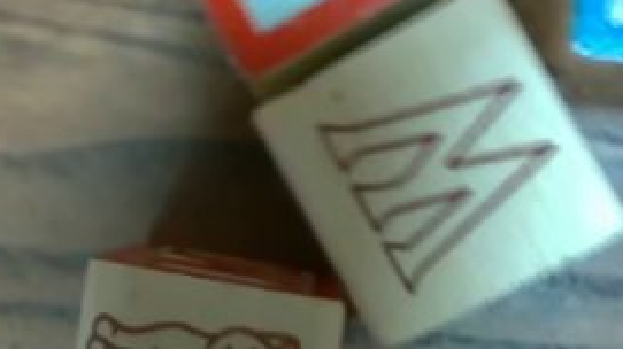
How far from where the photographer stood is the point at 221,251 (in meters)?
0.114

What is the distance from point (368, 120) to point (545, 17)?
2.6 centimetres

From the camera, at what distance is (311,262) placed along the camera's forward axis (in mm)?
114

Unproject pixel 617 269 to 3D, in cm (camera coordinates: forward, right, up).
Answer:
(11.3, 4.2, -1.4)

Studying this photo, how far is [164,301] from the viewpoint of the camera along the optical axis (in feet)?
0.274

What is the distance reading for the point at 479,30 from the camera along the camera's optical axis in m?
0.084

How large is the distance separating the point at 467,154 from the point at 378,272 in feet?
0.052

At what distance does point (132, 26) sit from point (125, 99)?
0.012 meters

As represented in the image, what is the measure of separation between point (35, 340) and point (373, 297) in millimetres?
61

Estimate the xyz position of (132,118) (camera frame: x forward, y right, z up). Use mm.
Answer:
(115, -28, 9)

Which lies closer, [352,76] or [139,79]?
[352,76]

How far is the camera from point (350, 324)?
0.113 metres

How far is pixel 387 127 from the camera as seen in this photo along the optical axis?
84mm

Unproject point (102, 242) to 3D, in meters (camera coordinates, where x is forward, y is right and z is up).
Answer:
(0.115, -0.033, -0.011)

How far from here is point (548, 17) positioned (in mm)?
92

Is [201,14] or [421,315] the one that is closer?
[421,315]

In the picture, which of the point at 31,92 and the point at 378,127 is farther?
the point at 31,92

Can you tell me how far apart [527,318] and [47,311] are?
73mm

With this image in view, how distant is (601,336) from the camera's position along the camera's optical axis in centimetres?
11.3

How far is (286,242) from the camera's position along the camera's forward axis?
4.49 inches

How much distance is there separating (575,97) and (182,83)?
0.056 m
